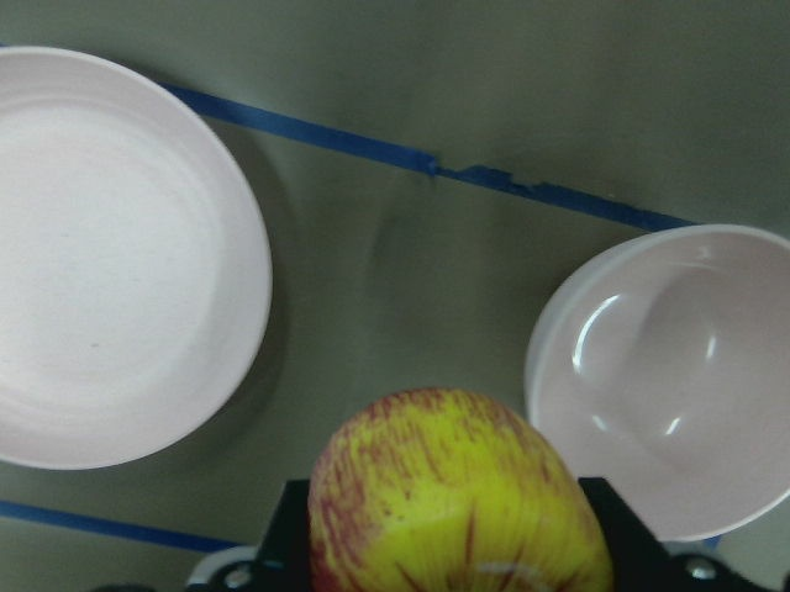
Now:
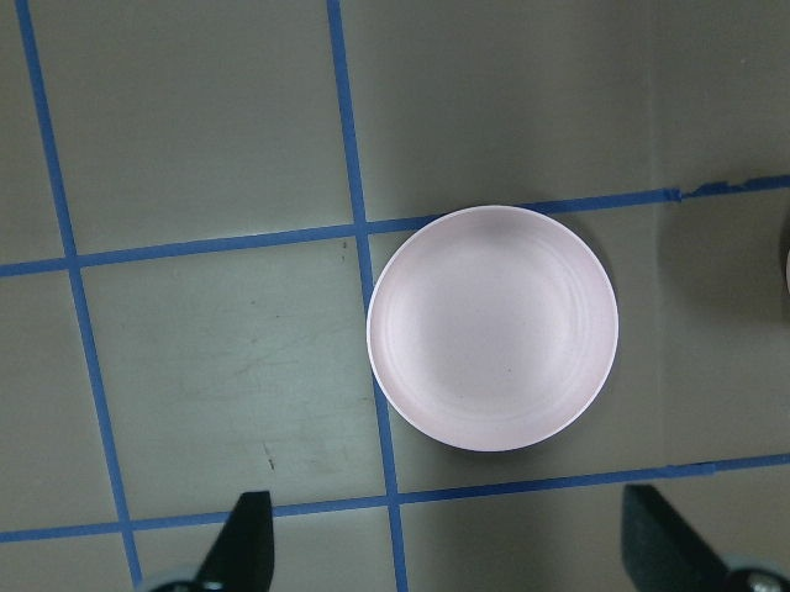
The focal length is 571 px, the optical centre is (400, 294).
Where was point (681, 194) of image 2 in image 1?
[438, 167]
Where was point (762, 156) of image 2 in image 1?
[577, 154]
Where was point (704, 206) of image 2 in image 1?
[465, 198]
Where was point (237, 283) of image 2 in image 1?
out of view
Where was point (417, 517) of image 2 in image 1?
out of view
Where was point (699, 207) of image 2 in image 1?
[457, 197]
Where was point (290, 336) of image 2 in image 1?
out of view
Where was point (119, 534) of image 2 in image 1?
out of view
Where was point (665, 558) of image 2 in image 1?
on the gripper
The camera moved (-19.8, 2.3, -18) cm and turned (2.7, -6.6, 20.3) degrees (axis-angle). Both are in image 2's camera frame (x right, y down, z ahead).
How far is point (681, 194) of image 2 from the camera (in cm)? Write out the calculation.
Match in image 1: (438, 167)
Lens distortion: small
Corrected for the turn = (438, 167) rotated by (-2.7, 6.6, -20.3) degrees = (461, 177)
Parallax in x = 461 − 681 = -220 px
Pixels from centre = 461 − 400 = 61 px
Depth = (focal length × move right − pixels from centre × move ahead) ÷ parallax = (571 × (-19.8) − 61 × (-18)) ÷ (-220) = (-11305.8 − (-1098)) ÷ (-220) = -10207.8 ÷ (-220) = 46.4 cm
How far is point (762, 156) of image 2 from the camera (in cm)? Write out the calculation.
Match in image 1: (577, 154)
Lens distortion: small
Corrected for the turn = (577, 154) rotated by (-2.7, 6.6, -20.3) degrees = (590, 112)
Parallax in x = 590 − 762 = -172 px
Pixels from centre = 590 − 400 = 190 px
Depth = (focal length × move right − pixels from centre × move ahead) ÷ parallax = (571 × (-19.8) − 190 × (-18)) ÷ (-172) = (-11305.8 − (-3420)) ÷ (-172) = -7885.8 ÷ (-172) = 45.8 cm
